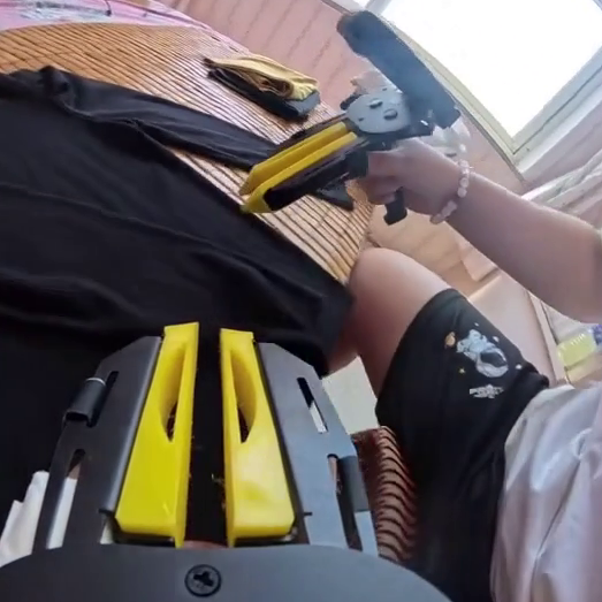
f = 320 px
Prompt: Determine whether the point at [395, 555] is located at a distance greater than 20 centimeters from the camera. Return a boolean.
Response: true

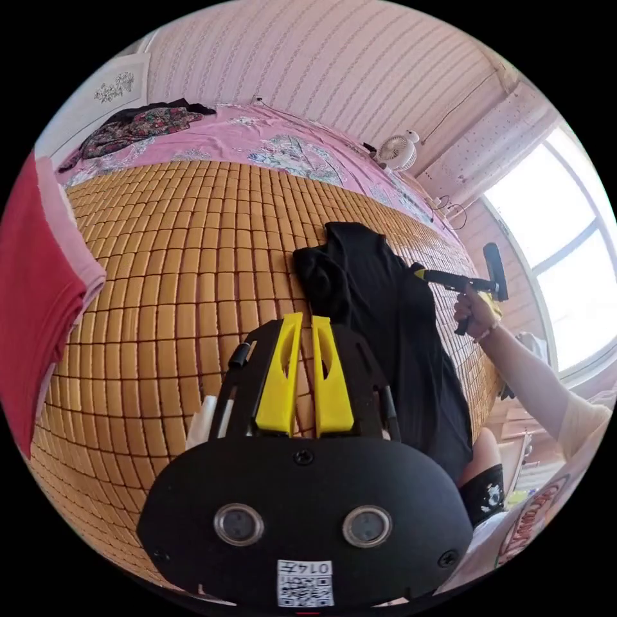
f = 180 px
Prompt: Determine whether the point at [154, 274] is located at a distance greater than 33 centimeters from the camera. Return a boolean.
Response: false

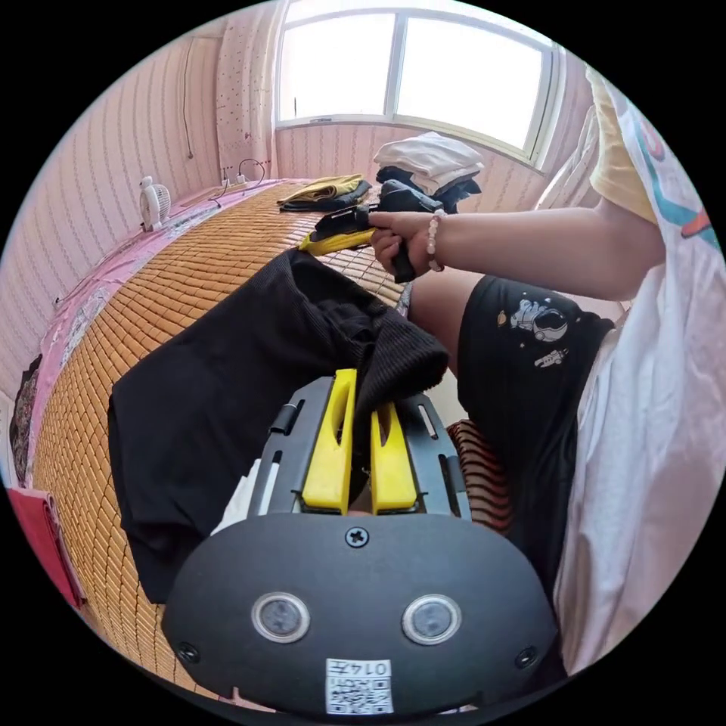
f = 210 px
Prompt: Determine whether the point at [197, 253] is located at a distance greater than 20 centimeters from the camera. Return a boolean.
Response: true

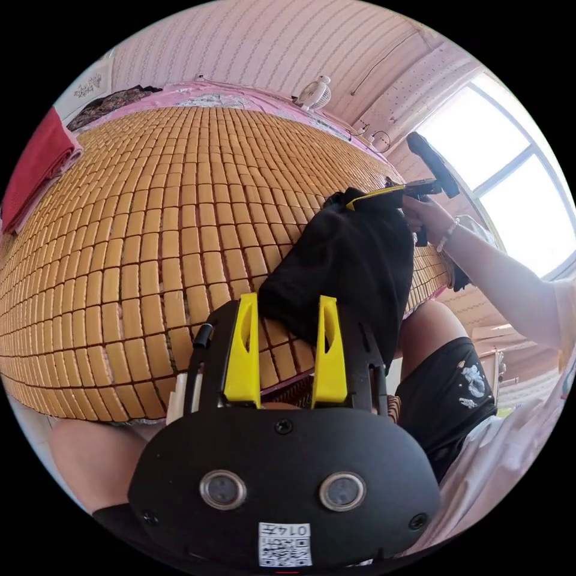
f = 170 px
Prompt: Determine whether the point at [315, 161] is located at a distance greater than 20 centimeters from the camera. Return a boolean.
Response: true

